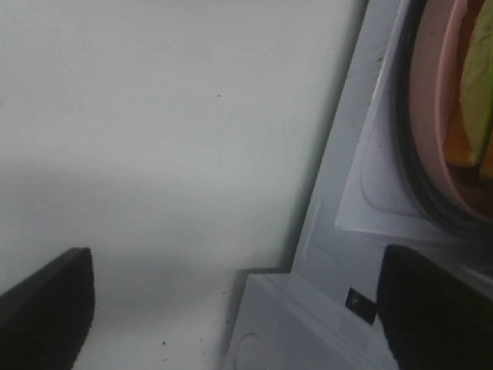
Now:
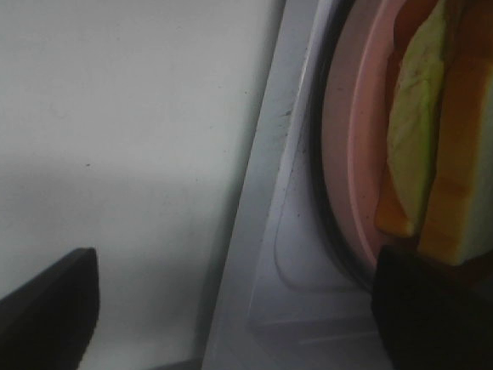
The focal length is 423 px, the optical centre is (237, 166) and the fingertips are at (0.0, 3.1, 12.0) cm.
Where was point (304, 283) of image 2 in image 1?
[381, 205]
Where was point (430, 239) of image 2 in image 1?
out of view
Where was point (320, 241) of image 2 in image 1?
[395, 172]
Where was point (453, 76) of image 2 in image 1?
out of view
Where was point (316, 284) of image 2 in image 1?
[390, 207]
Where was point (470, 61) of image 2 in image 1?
out of view
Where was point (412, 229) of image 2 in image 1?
[475, 159]
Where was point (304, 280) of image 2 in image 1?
[381, 202]
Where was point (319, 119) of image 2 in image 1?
[408, 63]
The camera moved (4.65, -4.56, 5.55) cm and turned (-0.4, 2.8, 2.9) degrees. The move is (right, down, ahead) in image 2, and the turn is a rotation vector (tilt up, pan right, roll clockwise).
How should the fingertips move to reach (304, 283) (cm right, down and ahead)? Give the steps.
Match in image 1: (381, 205)
Lens distortion: small
Corrected for the turn = (381, 205) rotated by (0.4, -2.8, -2.9) degrees = (360, 195)
Parallax in y = 195 - 283 = -88 px
Pixels from centre = 195 - 166 = 29 px
Depth = (focal length × move down - pixels from centre × move ahead) / parallax = (423 × (-4.56) - 29 × 5.55) / (-88) = (-1928.88 - 160.95) / (-88) = -2089.83 / (-88) = 23.7 cm
Right of the camera = (x - centre x) × depth / focal length = (304 - 237) × 23.7 / 423 = 3.8 cm
Down from the camera = (y - centre y) × depth / focal length = (283 - 166) × 23.7 / 423 = 6.6 cm
Offset = (right, down, depth) - fingertips = (3.8, 6.6, 23.7) - (0.0, 3.1, 12.0) = (3.8, 3.5, 11.7) cm
If I closed now, would that point be between the fingertips? no
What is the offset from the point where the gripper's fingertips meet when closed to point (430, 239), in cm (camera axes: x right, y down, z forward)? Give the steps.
Match in image 1: out of view, so can't triangulate
Estimated depth ≈ 21.8 cm
Right of the camera ≈ 9.8 cm
Down from the camera ≈ 3.7 cm
Offset = (right, down, depth) - fingertips = (9.8, 3.7, 21.8) - (0.0, 3.1, 12.0) = (9.8, 0.6, 9.8) cm
If I closed now, would that point be between the fingertips? no
